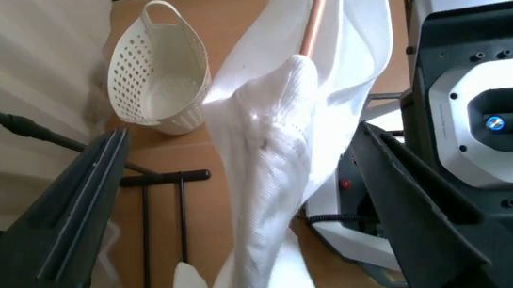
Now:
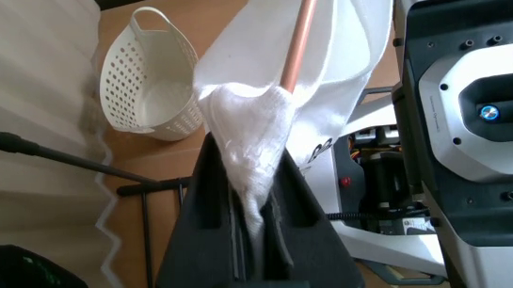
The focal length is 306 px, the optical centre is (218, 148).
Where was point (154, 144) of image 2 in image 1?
[158, 137]
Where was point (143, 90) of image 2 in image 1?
[149, 83]
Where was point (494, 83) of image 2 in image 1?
[502, 95]
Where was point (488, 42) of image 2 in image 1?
[498, 55]
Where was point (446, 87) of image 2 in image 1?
[456, 96]
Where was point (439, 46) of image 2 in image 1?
[450, 56]
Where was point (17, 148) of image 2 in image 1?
[30, 132]
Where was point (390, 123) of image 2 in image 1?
[395, 129]
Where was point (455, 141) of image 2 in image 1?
[461, 149]
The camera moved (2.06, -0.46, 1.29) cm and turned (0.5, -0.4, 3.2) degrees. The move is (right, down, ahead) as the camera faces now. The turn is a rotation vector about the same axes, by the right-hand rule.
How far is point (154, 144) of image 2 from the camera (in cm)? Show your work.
Same point in image 1: (158, 137)
Lens distortion: small
Without the rotation = (158, 137) rotated by (-0.5, 0.4, -3.2) degrees = (160, 143)
Parallax in x = 160 - 154 = 6 px, too small to triangulate
Depth ≈ 134.1 cm
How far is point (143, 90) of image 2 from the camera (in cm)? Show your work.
Same point in image 1: (149, 83)
Lens distortion: small
Without the rotation = (149, 83) rotated by (-0.5, 0.4, -3.2) degrees = (148, 90)
Parallax in x = 148 - 143 = 5 px, too small to triangulate
Depth ≈ 126.1 cm
